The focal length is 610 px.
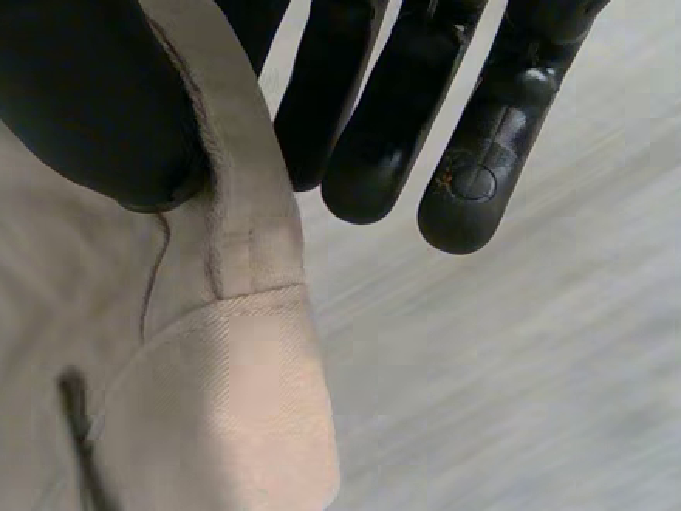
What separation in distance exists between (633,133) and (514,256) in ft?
0.527

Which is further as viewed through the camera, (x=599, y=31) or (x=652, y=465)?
(x=599, y=31)

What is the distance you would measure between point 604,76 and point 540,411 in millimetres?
326

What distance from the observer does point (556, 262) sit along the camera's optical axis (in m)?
0.571

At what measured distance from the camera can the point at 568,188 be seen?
589mm

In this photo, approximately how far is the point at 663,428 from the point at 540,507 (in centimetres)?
11.6

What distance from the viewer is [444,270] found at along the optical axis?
58.6cm

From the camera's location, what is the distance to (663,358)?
1.752 ft

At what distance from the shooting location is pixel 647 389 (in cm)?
53.0

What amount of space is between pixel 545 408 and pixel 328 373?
0.188 meters

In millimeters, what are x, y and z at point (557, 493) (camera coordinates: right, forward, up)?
(174, 519, -192)

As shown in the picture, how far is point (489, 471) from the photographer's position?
20.94 inches

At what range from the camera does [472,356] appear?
1.840 feet

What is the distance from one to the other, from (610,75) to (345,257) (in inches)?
12.24

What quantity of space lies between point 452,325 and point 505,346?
48mm

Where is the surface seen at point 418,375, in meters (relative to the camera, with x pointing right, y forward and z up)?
(0.069, 0.564, -0.108)

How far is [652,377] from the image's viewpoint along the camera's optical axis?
532 mm

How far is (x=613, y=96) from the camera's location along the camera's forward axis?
60.6 cm

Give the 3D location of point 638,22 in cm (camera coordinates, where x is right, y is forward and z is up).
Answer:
(29.1, 62.3, 23.0)
